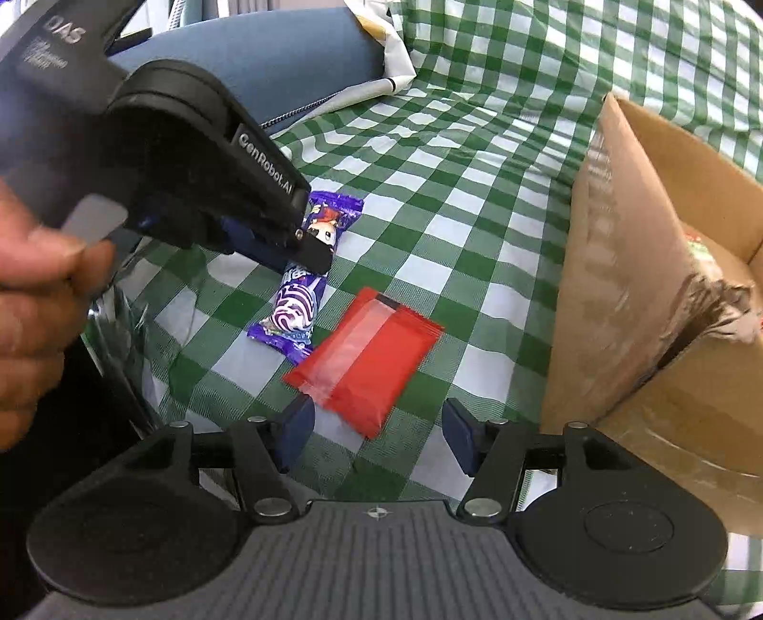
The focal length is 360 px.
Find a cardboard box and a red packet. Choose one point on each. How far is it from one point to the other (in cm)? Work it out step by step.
Cardboard box: at (658, 349), depth ≈ 8.6 cm
Red packet: at (358, 371), depth ≈ 19.1 cm
Gap across the image ≈ 10.0 cm
Depth gap = 19.1 - 8.6 = 10.5 cm
Total distance = sqrt(gap across the image^2 + depth gap^2) = sqrt(10.0^2 + 10.5^2) = 14.5 cm
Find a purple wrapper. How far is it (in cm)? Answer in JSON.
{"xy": [287, 330], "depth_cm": 19.3}
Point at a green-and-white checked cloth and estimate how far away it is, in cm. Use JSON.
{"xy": [462, 166], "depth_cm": 36.0}
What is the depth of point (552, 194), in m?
0.345
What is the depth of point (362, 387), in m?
0.186
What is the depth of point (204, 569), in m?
0.038
